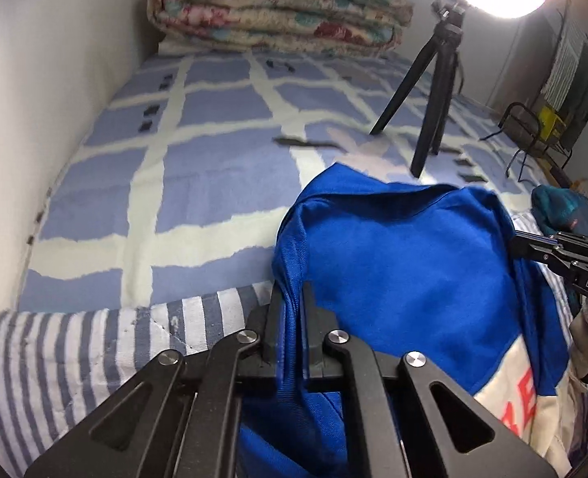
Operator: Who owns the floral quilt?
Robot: I can't tell who owns it from the photo.
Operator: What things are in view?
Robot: Blue garment, checked bedding, striped fabric, folded floral quilt, black tripod, lit lamp, gripper
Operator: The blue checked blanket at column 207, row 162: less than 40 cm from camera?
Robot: Yes
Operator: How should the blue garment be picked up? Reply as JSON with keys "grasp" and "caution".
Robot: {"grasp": "pinch a raised fold of the fabric and lift slowly", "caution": "avoid snagging the cloth underneath"}
